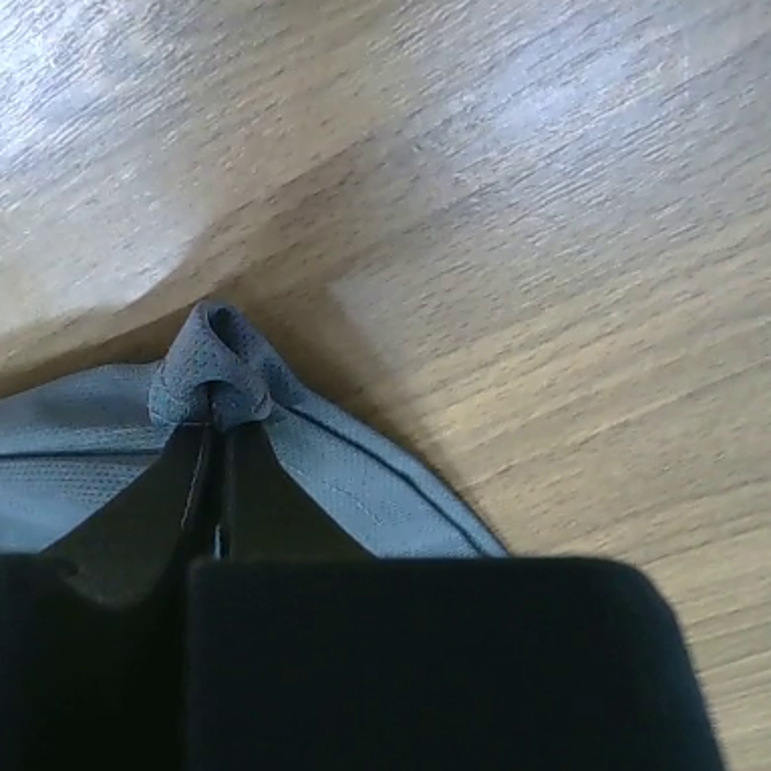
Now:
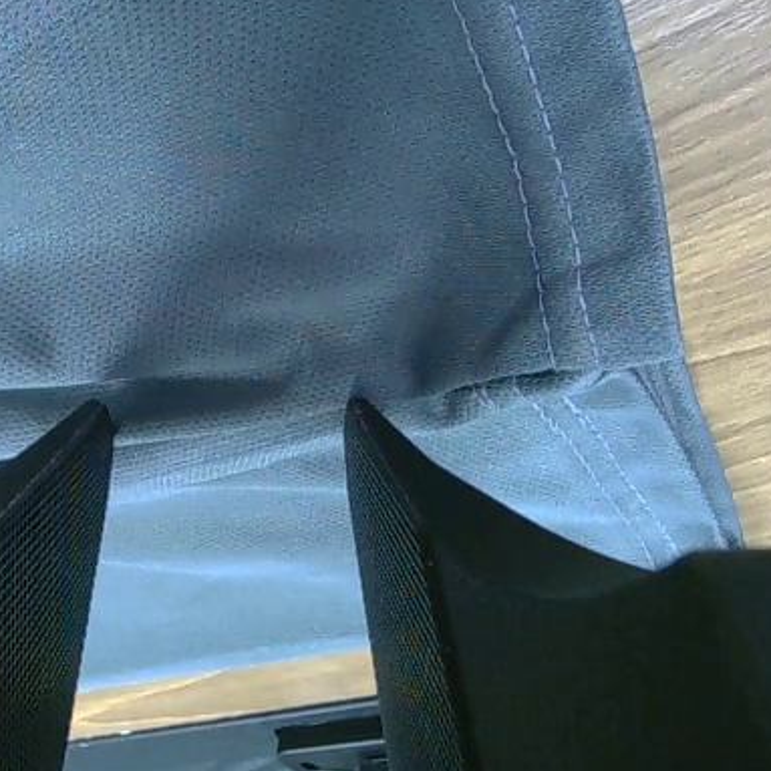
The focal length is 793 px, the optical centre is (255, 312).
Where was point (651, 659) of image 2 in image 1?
on the gripper
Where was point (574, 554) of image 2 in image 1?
on the gripper
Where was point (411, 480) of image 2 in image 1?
on the gripper
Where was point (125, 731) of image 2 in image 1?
out of view
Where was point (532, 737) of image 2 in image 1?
on the gripper
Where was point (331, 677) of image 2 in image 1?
out of view
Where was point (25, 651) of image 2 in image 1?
on the gripper
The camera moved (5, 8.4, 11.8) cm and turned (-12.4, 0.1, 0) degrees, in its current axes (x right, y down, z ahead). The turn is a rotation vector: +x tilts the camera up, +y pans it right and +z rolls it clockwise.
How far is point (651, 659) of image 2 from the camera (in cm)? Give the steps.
Match in image 1: it moves with the camera, so can't triangulate
Depth by eye ~ 4.2 cm
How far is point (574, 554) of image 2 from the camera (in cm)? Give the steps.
Match in image 1: it moves with the camera, so can't triangulate
Depth by eye ~ 7.9 cm
